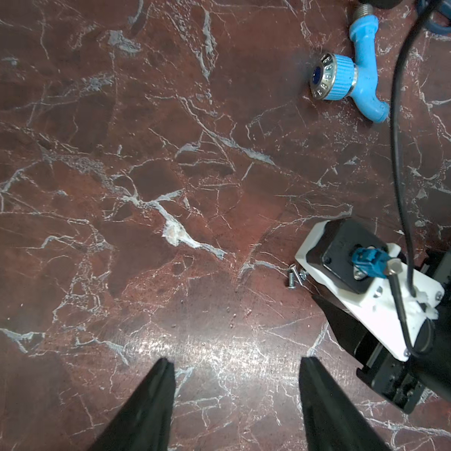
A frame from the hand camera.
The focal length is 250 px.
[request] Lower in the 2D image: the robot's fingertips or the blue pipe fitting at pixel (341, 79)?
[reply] the robot's fingertips
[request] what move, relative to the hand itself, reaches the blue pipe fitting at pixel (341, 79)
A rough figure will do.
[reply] 10 cm to the right, 10 cm up and 21 cm forward
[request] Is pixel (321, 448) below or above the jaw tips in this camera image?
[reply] below
